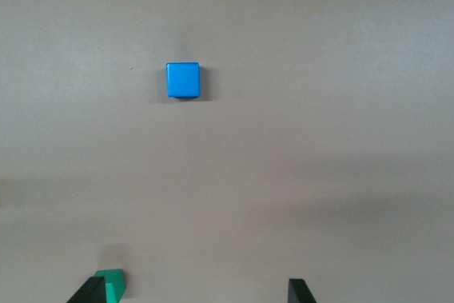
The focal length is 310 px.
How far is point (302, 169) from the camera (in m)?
0.548
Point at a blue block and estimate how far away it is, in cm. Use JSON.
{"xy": [182, 73], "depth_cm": 46.3}
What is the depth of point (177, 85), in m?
0.467
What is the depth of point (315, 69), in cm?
50.9
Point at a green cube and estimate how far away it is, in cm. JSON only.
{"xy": [115, 281], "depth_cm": 56.4}
